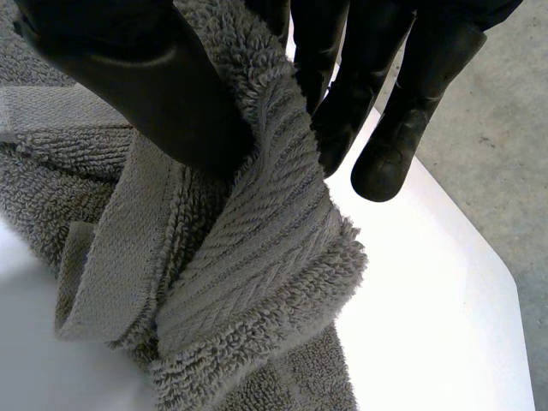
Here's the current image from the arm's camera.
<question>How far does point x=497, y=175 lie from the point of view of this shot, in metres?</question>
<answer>0.597 metres</answer>
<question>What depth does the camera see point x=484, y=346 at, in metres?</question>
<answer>0.369 metres</answer>
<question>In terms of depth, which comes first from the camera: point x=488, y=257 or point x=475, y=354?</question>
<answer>Point x=475, y=354</answer>
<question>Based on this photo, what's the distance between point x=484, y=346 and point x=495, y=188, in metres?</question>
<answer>0.344 metres</answer>
